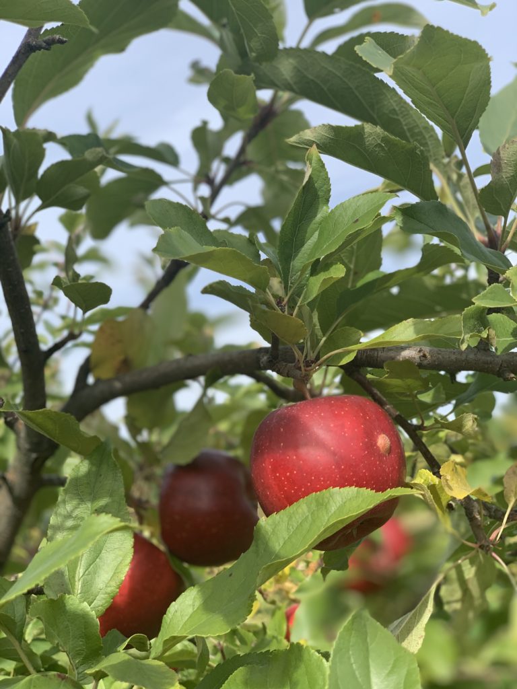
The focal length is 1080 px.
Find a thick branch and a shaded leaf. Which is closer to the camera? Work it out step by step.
Thick branch: at (170, 376), depth ≈ 67.7 cm
Shaded leaf: at (349, 93), depth ≈ 59.1 cm
Compare the depths: 59.1 < 67.7
Answer: shaded leaf
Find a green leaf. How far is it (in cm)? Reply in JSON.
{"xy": [261, 562], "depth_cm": 44.0}
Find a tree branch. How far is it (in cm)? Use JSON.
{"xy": [396, 418], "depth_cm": 54.0}
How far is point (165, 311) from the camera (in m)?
0.900
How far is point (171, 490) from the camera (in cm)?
72.7
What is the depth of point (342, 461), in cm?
49.3
